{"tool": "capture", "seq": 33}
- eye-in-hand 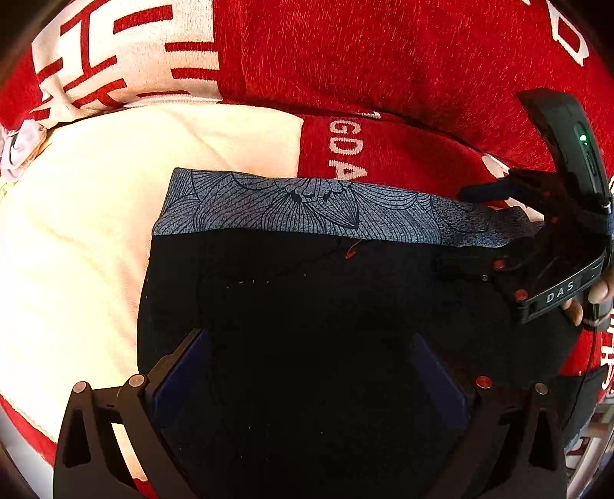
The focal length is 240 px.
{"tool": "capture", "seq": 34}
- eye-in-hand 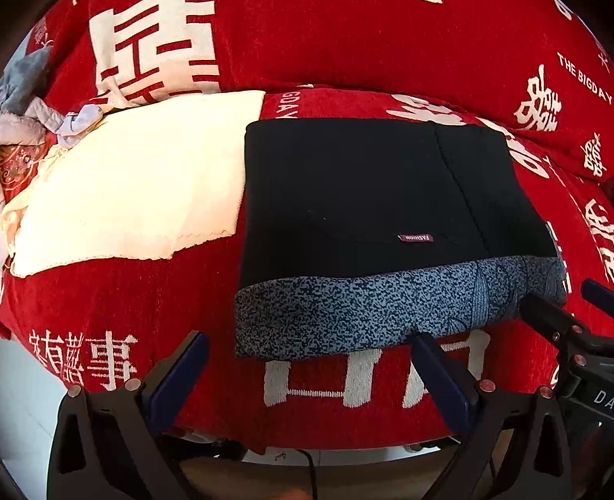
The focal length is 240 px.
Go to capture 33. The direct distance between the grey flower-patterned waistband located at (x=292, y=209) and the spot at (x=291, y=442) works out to 142 mm.
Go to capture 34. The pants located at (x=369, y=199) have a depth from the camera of 145 mm.
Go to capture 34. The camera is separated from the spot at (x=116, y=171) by 259 mm.
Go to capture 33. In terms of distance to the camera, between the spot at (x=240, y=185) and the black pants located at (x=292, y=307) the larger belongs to the spot at (x=240, y=185).
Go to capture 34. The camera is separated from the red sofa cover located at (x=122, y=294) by 185 mm.
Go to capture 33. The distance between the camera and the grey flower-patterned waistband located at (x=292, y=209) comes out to 150 mm.
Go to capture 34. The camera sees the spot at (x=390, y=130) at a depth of 180 mm.
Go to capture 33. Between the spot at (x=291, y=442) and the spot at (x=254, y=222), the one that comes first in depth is the spot at (x=291, y=442).
